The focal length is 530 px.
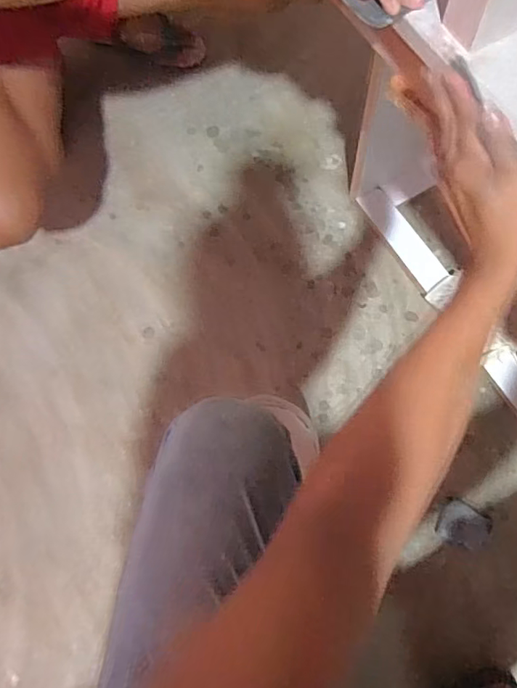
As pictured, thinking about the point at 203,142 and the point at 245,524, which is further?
the point at 203,142

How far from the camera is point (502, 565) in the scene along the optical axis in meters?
0.738

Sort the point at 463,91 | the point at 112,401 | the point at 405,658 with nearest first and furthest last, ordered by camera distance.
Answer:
1. the point at 463,91
2. the point at 405,658
3. the point at 112,401

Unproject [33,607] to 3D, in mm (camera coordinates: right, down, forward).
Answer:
(-295, 348, 772)

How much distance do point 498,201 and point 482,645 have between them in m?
0.627

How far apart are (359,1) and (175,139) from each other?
0.621 meters

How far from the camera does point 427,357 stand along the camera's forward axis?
0.361 meters

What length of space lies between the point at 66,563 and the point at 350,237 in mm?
648

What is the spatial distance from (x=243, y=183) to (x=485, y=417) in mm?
570

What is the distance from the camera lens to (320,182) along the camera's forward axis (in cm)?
92.8

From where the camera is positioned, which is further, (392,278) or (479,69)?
(392,278)

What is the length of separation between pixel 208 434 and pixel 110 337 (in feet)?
1.563

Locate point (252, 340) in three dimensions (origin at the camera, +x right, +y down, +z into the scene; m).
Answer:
(-0.006, -0.009, 0.847)

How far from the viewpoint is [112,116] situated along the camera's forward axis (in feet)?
3.256

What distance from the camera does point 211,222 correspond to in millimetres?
920

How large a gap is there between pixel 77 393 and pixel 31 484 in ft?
0.451

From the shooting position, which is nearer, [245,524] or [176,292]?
[245,524]

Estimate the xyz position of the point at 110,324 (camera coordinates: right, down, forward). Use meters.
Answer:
(-0.228, -0.035, 0.864)

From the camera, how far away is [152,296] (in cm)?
87.8

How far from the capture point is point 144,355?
2.784 ft

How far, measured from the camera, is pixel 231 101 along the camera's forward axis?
99.3cm

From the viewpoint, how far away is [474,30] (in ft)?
1.214

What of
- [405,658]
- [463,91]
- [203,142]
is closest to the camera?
[463,91]
